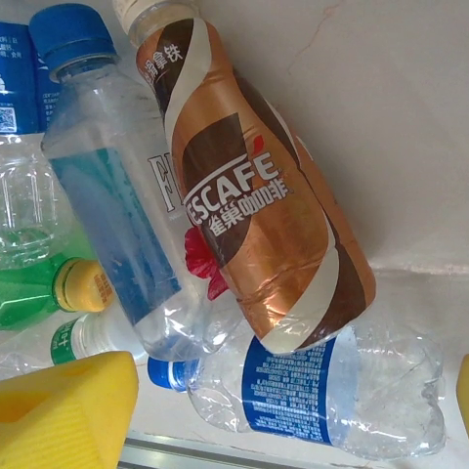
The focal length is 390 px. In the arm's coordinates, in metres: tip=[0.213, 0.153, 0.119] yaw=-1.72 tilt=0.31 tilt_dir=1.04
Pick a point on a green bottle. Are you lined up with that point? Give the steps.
Green bottle: at (19, 297)
Spot straight below the gripper: (339, 277)
Offset right in the image ≈ -0.182 m
Offset up in the image ≈ -0.045 m
Image right, in the arm's axes = (cos(yaw), sin(yaw)) = (cos(-1.72), sin(-1.72)) = (-0.149, -0.989)
Image up, in the arm's axes = (-sin(yaw), cos(yaw)) = (0.989, -0.149)
Move = offset right * image right + offset up * image up = -0.182 * (-0.149, -0.989) + (-0.045) * (0.989, -0.149) = (-0.017, 0.187) m
New position = tip + move = (0.213, 0.153) + (-0.017, 0.187) = (0.196, 0.340) m
Length of the move = sqrt((-0.017)^2 + 0.187^2) = 0.188 m
Lined up (within 0.02 m)? 0.188 >= 0.02, so no
